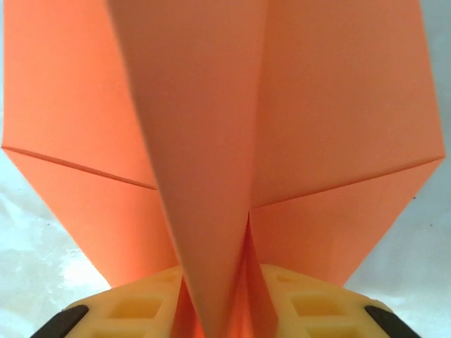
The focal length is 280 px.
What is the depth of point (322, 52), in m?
0.070
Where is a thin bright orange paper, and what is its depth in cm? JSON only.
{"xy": [287, 112], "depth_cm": 7.5}
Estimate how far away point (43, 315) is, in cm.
10.0
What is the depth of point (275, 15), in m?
0.067
